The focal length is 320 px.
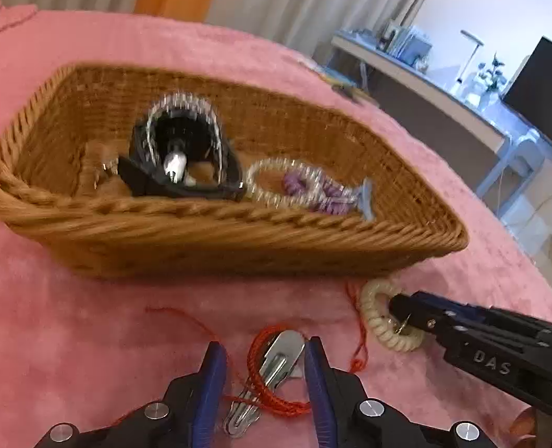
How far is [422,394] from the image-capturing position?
15.6 centimetres

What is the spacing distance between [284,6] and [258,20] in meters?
0.187

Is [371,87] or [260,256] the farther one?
[371,87]

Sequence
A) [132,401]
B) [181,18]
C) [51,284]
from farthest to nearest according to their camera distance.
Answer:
1. [181,18]
2. [51,284]
3. [132,401]

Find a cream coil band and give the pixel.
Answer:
(385, 327)

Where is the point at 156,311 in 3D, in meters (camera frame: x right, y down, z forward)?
(-0.055, 0.039, 0.137)

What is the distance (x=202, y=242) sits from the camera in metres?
0.107

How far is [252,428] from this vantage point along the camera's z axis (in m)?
0.111

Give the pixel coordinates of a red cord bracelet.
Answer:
(271, 399)

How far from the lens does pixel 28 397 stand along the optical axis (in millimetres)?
81

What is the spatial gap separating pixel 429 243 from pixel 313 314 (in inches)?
3.14

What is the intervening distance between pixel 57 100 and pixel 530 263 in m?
0.763

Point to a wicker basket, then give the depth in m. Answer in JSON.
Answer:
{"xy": [174, 233], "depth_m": 0.100}

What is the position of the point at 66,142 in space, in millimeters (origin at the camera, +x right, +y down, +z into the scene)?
(-125, -54, 161)

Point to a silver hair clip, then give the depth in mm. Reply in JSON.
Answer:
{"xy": [281, 358], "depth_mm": 134}

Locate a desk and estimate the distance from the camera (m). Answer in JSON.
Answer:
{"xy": [425, 82], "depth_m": 1.325}

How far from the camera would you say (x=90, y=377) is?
100mm

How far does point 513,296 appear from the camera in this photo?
32.8 cm

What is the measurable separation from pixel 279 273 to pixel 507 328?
16.1cm

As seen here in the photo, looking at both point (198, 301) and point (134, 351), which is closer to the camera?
point (134, 351)

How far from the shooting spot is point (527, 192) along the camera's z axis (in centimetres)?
133.2

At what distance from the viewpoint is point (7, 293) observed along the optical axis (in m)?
0.107
